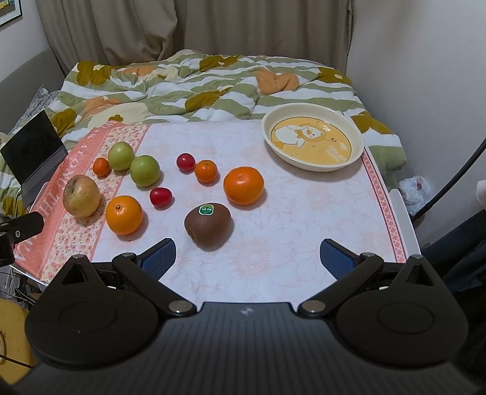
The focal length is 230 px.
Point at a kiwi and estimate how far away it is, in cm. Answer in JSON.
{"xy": [208, 224], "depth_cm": 27.7}
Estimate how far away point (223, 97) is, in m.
0.803
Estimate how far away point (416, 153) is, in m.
0.718
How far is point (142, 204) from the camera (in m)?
0.340
